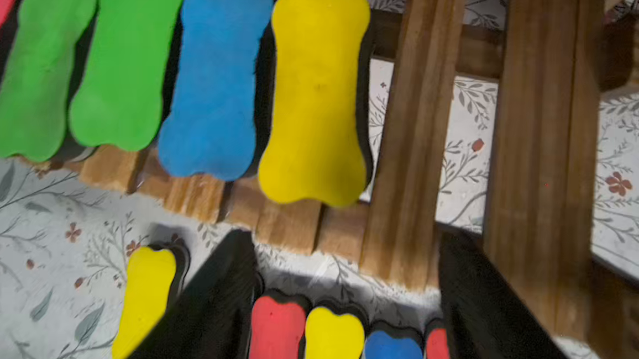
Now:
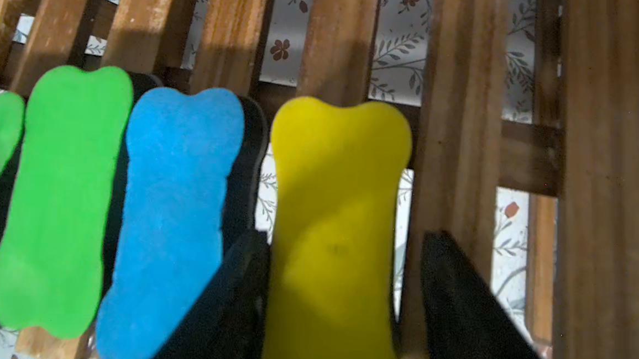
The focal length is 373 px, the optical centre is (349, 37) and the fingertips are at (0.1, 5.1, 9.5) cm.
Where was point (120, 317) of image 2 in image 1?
[177, 134]
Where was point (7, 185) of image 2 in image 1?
[84, 46]
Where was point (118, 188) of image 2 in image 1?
[174, 48]
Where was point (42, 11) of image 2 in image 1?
out of view
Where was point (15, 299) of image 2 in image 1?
[92, 124]
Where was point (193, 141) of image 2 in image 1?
[234, 15]
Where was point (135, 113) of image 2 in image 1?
out of view
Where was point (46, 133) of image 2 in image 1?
[116, 9]
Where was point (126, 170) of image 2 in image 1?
[181, 36]
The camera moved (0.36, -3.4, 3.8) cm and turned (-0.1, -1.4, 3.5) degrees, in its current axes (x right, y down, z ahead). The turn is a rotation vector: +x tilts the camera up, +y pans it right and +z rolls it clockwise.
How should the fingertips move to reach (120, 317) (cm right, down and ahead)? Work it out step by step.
Same point in image 1: (177, 134)
Lens distortion: small
With the camera's turn undone = (177, 134) rotated by (0.1, 1.4, -3.5) degrees = (194, 142)
Disparity in y = 142 - 317 = -175 px
Pixels from centre = 142 - 37 = 105 px
Depth = (focal length * move down - pixels from centre * move ahead) / disparity = (373 * (-3.4) - 105 * 3.8) / (-175) = (-1268.2 - 399) / (-175) = -1667.2 / (-175) = 9.5 cm
Right of the camera: about -5.8 cm
Down from the camera: about 6.7 cm
From the fingertips = (right, down, depth) - fingertips = (-5.8, 6.7, 9.5) - (0.1, 5.1, 9.5) = (-5.9, 1.6, 0.0) cm
If I closed now, would that point be between the fingertips? no
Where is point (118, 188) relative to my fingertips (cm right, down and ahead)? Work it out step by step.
Same point in image 1: (174, 48)
Lens distortion: small
With the camera's turn undone = (174, 48) rotated by (0.1, 1.4, -3.5) degrees = (186, 57)
Disparity in y = 57 - 188 = -131 px
Pixels from centre = 57 - 37 = 20 px
Depth = (focal length * move down - pixels from centre * move ahead) / disparity = (373 * (-3.4) - 20 * 3.8) / (-131) = (-1268.2 - 76) / (-131) = -1344.2 / (-131) = 10.3 cm
Right of the camera: about -6.4 cm
Down from the camera: about 3.9 cm
From the fingertips = (right, down, depth) - fingertips = (-6.4, 3.9, 10.3) - (0.1, 5.1, 9.5) = (-6.5, -1.2, 0.8) cm
If I closed now, would that point be between the fingertips? no
